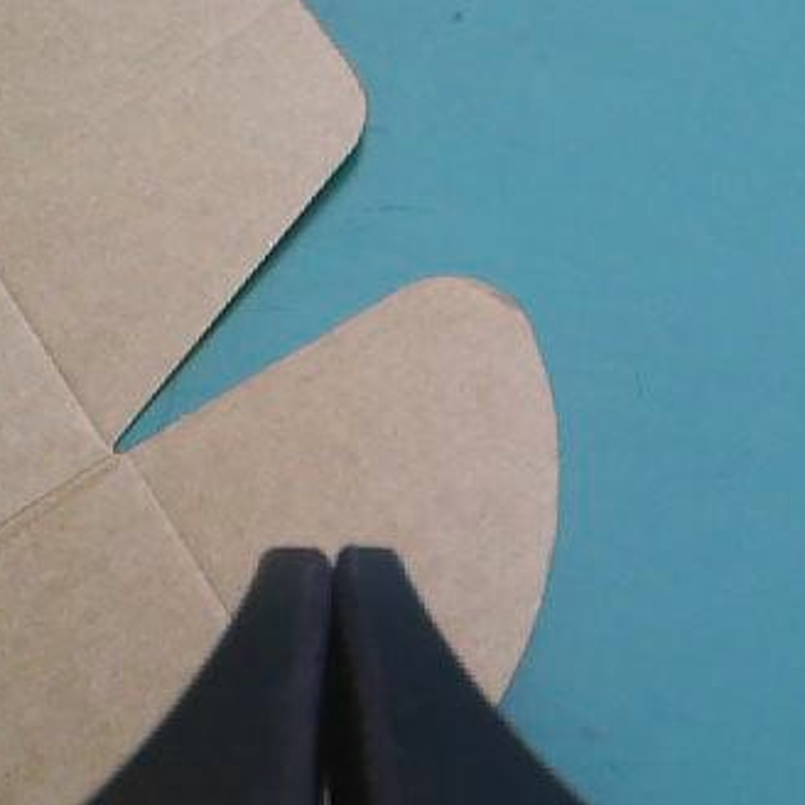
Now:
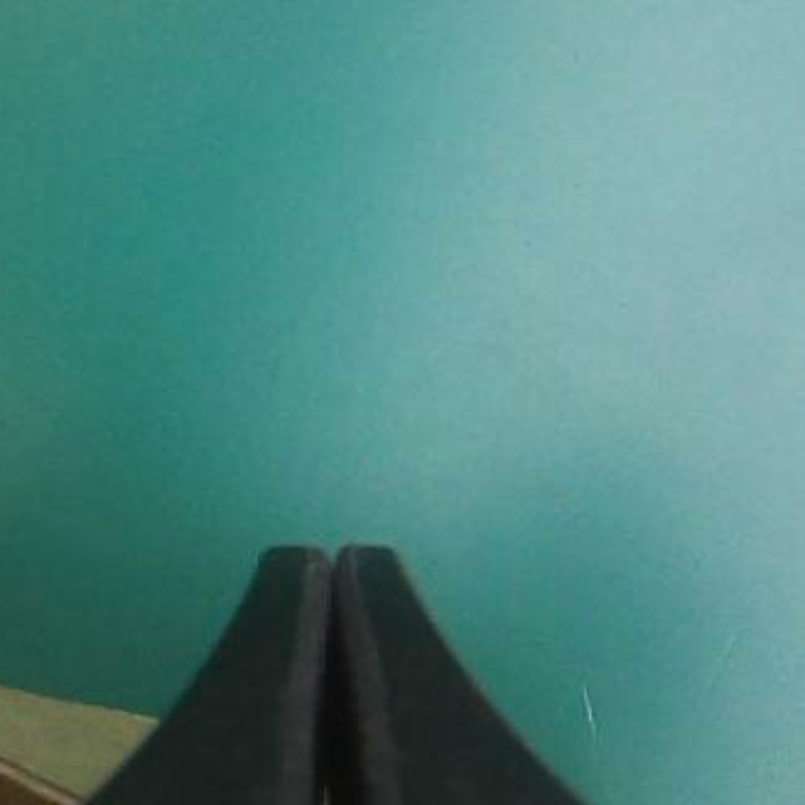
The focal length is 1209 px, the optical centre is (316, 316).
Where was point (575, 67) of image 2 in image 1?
out of view
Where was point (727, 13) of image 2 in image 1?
out of view
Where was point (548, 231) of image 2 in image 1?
out of view
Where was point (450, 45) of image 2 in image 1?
out of view
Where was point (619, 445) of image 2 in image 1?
out of view
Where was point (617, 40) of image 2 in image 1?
out of view
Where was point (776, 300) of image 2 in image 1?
out of view
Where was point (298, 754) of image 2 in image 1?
on the gripper
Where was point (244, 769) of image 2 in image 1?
on the gripper
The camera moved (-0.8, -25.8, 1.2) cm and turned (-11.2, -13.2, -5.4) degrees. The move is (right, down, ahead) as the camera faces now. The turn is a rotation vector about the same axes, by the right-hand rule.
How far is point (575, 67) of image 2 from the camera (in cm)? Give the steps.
Match in image 1: out of view, so can't triangulate
Depth ≈ 29.7 cm
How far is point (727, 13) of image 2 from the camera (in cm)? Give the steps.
Match in image 1: out of view, so can't triangulate
Depth ≈ 29.1 cm
